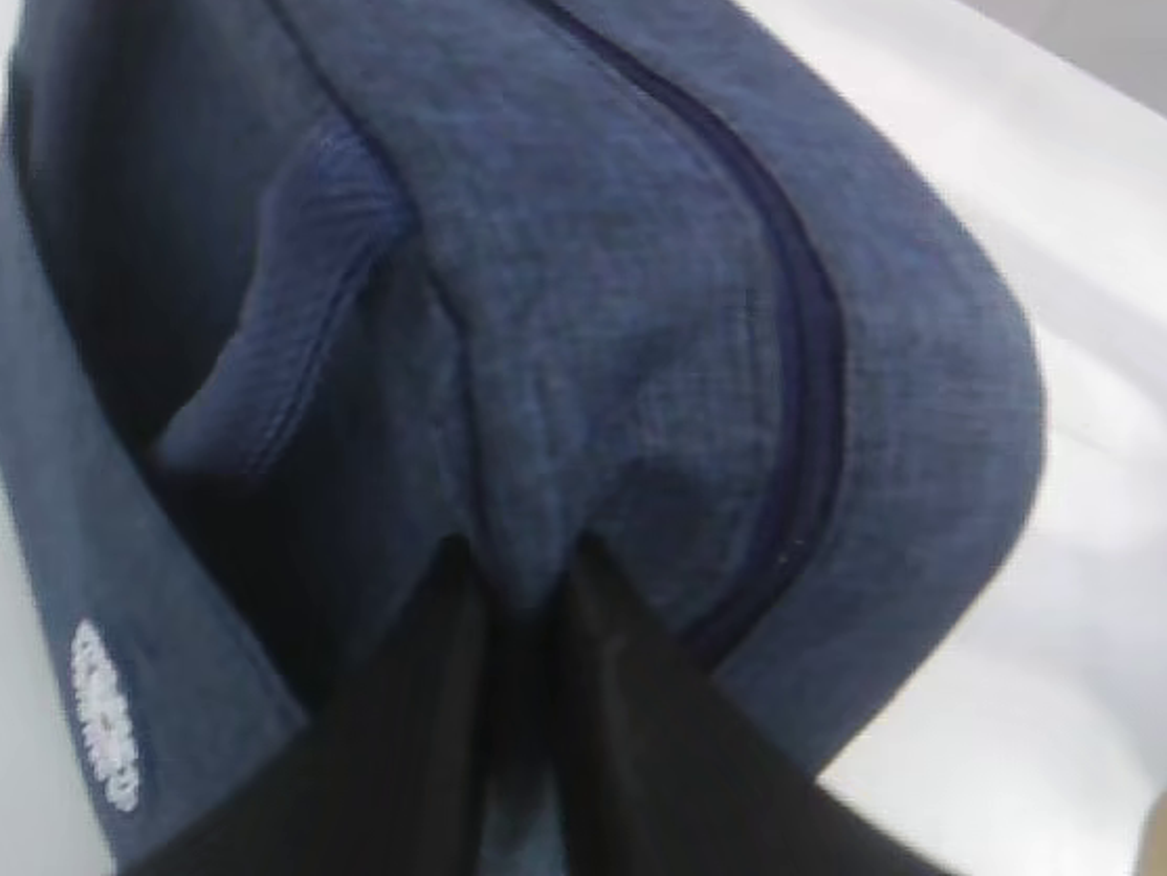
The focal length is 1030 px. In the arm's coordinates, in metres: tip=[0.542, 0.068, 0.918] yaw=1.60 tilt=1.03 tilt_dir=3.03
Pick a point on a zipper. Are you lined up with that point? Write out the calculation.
Zipper: pixel (784, 541)
Spot straight below the gripper: (523, 610)
Offset right in the image ≈ 0.030 m
Offset up in the image ≈ 0.008 m
Image right, in the arm's axes = (cos(yaw), sin(yaw)) = (cos(1.60), sin(1.60)) = (-0.029, 1.000)
Image up, in the arm's axes = (-sin(yaw), cos(yaw)) = (-1.000, -0.029)
Move = offset right × image right + offset up × image up = 0.030 × (-0.029, 1.000) + 0.008 × (-1.000, -0.029) = (-0.009, 0.030) m
Target = tip + move = (0.542, 0.068) + (-0.009, 0.030) = (0.533, 0.098) m
Length of the move = √((-0.009)² + 0.030²) = 0.031 m
Lined up (within 0.02 m)? 0.031 ≥ 0.02, so no
